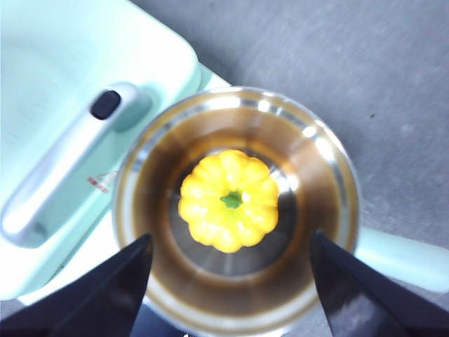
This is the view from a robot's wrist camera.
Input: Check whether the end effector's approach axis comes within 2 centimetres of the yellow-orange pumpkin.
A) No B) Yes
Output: A)
